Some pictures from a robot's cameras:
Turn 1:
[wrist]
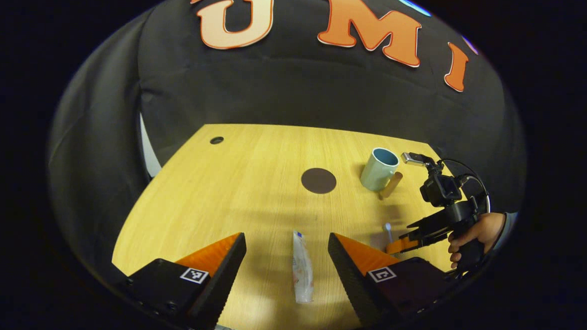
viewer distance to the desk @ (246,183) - 16.0 inches
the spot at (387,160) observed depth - 15.2 inches
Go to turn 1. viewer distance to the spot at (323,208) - 14.1 inches
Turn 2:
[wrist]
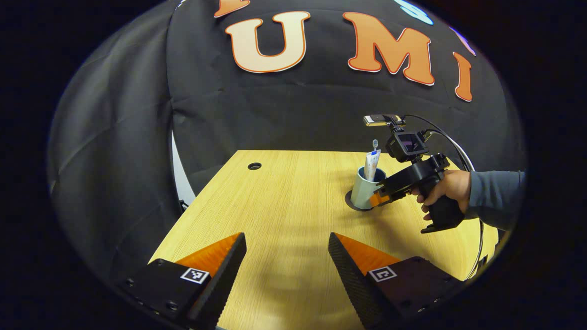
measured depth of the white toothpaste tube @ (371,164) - 13.9 inches
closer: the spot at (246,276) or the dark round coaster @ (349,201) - the spot at (246,276)
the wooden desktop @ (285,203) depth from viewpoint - 18.3 inches
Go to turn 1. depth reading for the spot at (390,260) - 3.1 inches
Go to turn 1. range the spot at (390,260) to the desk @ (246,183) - 15.1 inches
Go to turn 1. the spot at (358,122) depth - 24.4 inches
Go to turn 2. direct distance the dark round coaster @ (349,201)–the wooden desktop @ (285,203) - 7.6 inches
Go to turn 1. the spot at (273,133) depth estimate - 24.4 inches
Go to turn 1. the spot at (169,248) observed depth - 8.9 inches
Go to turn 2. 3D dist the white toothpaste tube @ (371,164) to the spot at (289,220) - 10.5 inches
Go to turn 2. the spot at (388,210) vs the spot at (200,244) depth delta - 3.6 inches
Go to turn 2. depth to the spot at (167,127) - 20.9 inches
